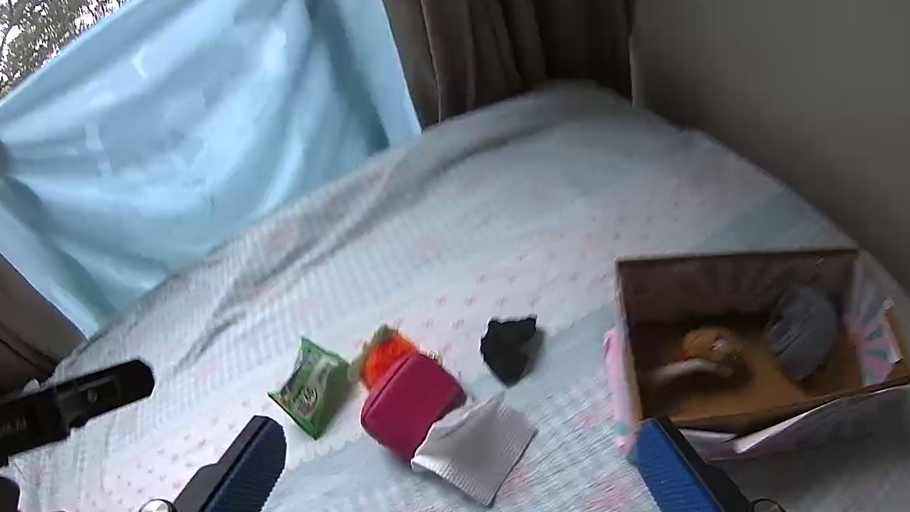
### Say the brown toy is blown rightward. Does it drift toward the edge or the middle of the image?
The edge.

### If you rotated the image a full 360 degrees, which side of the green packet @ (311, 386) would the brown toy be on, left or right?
Right.

